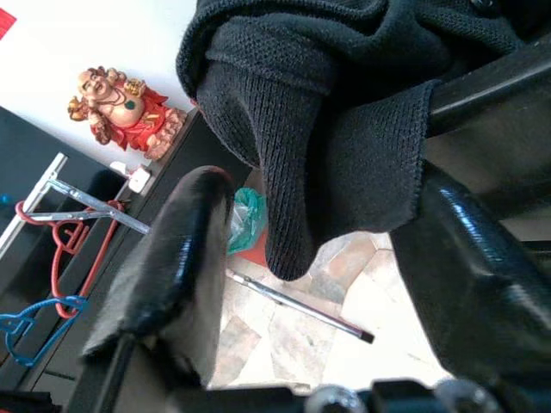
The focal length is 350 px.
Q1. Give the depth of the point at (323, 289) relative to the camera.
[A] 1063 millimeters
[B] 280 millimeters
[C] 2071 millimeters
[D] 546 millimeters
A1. A

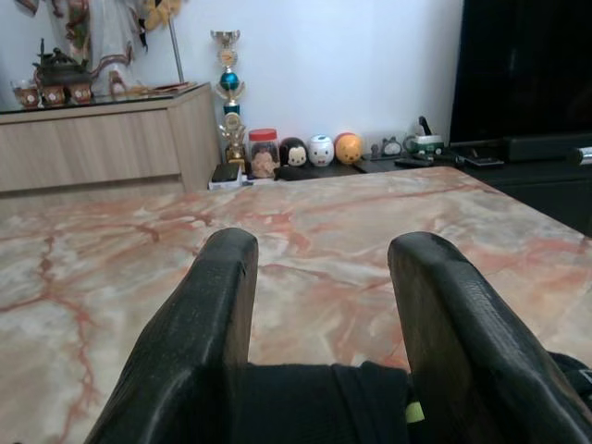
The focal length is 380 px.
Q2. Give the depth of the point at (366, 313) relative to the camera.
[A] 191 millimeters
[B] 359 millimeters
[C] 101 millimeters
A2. B

